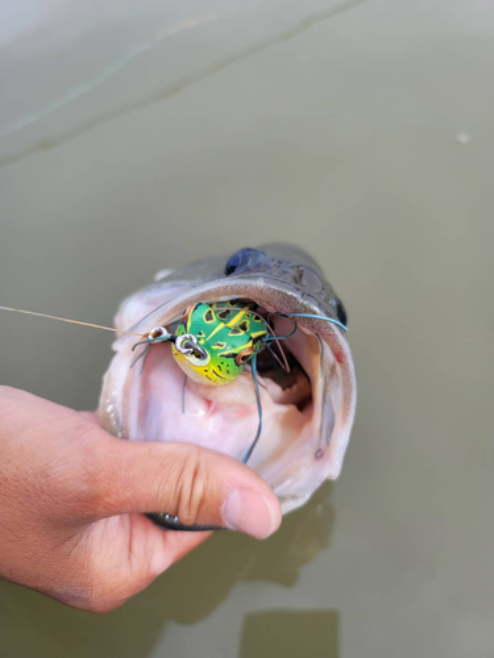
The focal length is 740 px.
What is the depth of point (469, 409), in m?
0.30
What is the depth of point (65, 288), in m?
0.35
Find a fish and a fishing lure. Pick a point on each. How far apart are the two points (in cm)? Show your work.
Fish: at (236, 404), depth ≈ 23.9 cm
Fishing lure: at (223, 345), depth ≈ 20.6 cm
Offset in the image plane ≈ 2.0 cm
Depth offset = 23.9 - 20.6 = 3.3 cm
Straight-line distance = sqrt(offset in the image plane^2 + depth offset^2) = sqrt(2.0^2 + 3.3^2) = 3.9 cm
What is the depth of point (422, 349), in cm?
32.0
